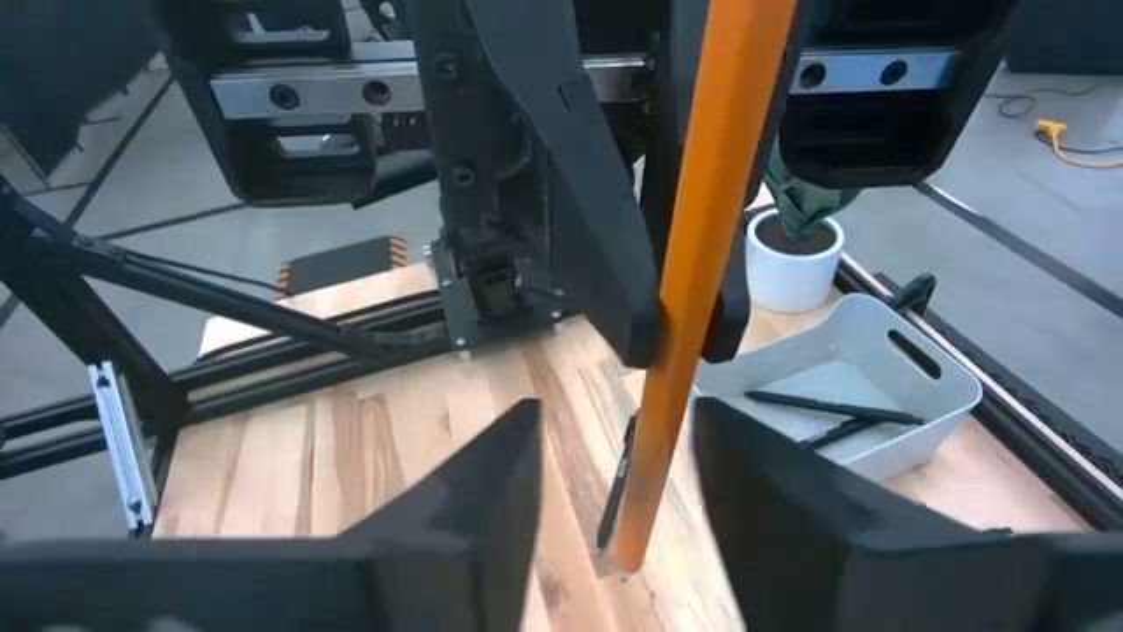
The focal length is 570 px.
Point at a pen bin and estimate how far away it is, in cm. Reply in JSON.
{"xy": [860, 360], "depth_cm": 53.3}
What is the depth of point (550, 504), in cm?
48.0
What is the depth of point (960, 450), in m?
0.47
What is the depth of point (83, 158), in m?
3.29
